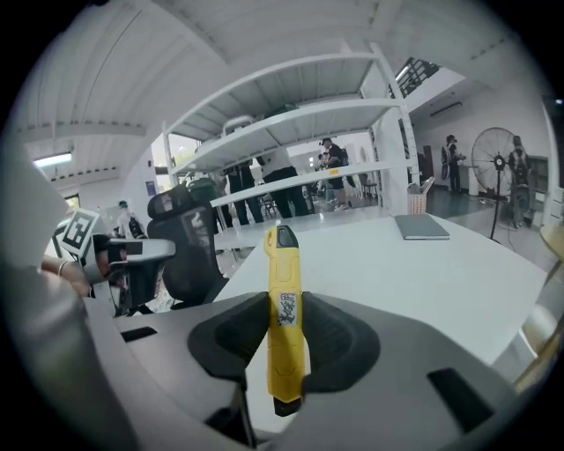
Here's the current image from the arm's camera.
**Question:** Looking at this photo, what's the depth of the spot at pixel (228, 243) (inches)?
**Answer:** Around 46.8 inches.

**Question:** what is distance of the spot at pixel (398, 163) to the camera
Answer in inches.
**Answer:** Around 26.5 inches.

**Question:** Guess how far the yellow utility knife at (284, 317) is from the lens. Answer in inches.
**Answer:** Around 3.9 inches.

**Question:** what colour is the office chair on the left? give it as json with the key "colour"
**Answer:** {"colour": "black"}

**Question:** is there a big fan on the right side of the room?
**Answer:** yes, there's a large standing fan over on the right.

**Question:** Tell me the distance from the viewpoint to the spot at pixel (404, 205). Answer in inches.
**Answer:** Around 43.7 inches.

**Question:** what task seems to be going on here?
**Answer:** a gripper is holding a yellow tool over a white table, probably to pick it up or put it down.

